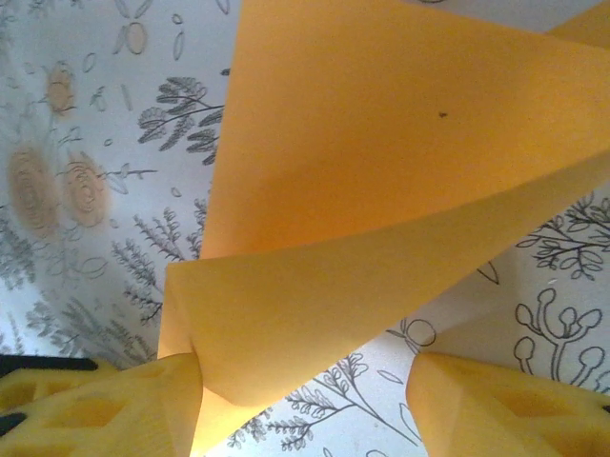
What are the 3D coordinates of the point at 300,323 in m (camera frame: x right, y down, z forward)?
(-0.002, 0.022, 0.087)

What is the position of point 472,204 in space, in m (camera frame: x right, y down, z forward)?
(0.032, -0.005, 0.072)

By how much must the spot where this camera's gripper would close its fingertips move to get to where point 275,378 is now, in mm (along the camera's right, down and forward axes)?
(-9, 3, 3)

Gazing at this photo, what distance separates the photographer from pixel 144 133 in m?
0.121

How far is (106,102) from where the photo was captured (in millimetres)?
127

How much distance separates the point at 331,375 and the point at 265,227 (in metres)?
0.046

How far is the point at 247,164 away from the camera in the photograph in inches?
3.91

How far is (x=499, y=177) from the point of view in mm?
71

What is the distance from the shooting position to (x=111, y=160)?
132 millimetres

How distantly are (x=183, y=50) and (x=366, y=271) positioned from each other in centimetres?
8.2

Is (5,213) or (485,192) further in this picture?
(5,213)

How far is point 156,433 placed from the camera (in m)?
0.068

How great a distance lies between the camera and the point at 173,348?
0.108 meters

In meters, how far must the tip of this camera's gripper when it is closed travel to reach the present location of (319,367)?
0.002

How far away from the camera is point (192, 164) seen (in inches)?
4.47

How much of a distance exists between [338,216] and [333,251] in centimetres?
1.1

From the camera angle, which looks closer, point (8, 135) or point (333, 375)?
point (333, 375)

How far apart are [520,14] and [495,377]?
6.9 centimetres

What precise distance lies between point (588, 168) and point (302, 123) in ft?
0.190

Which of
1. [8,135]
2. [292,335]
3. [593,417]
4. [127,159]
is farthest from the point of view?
[8,135]

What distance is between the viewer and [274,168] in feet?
0.311

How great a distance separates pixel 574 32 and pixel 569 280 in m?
0.045

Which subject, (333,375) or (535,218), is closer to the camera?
(535,218)

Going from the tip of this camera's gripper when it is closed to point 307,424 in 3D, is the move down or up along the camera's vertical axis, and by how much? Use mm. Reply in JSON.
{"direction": "down", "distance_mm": 24}

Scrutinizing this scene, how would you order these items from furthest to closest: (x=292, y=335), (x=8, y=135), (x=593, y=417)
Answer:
(x=8, y=135) > (x=292, y=335) > (x=593, y=417)

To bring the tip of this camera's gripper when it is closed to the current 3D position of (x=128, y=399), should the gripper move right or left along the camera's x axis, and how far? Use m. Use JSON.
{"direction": "left", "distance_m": 0.035}

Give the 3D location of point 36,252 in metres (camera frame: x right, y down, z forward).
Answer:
(-0.128, 0.012, 0.174)
